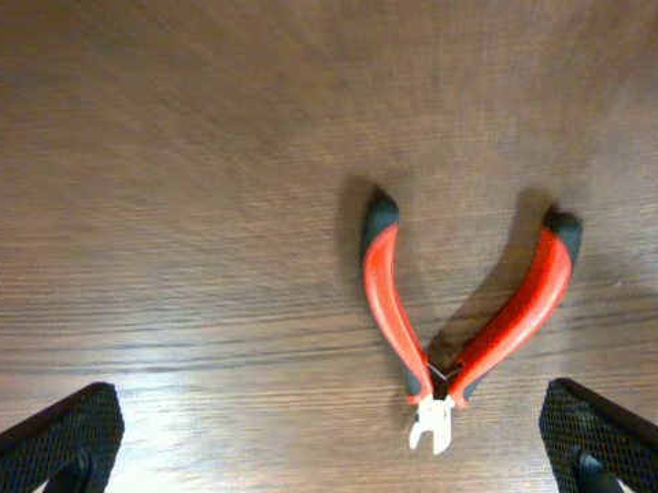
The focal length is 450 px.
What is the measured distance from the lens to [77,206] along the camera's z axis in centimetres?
16.5

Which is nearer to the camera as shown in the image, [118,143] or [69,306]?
[118,143]

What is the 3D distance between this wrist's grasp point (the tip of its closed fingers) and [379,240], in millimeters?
69

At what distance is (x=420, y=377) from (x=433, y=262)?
4.5 centimetres

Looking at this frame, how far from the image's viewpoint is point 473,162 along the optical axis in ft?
0.50

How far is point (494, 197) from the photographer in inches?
6.19

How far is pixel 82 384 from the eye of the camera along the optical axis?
7.55 inches

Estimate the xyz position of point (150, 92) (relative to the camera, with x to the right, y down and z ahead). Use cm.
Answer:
(-6.0, -5.2, 15.0)

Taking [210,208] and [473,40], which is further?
[210,208]

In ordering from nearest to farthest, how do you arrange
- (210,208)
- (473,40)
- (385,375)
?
(473,40), (210,208), (385,375)

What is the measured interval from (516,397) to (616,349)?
0.04 metres

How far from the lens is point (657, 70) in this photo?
0.463 ft

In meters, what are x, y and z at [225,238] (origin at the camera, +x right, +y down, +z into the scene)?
(-0.038, -0.003, 0.167)

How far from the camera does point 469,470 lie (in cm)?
19.9

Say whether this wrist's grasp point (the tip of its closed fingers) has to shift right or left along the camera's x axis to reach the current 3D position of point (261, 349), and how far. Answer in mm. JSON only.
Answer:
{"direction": "left", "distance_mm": 28}

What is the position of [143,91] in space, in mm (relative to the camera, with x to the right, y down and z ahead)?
(-63, -52, 150)

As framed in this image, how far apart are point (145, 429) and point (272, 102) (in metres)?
0.15

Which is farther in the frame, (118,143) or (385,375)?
(385,375)

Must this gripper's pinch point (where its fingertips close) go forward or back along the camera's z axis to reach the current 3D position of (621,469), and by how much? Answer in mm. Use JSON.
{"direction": "back", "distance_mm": 25}

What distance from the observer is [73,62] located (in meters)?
0.15

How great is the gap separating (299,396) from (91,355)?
0.09 metres

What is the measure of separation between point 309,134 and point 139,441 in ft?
0.52

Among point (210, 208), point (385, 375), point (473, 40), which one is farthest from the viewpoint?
point (385, 375)

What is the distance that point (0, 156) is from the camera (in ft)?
0.53

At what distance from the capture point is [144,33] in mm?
144

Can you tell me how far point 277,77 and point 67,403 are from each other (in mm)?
112

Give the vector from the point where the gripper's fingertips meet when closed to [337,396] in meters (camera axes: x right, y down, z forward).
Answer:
(0.004, 0.030, 0.093)
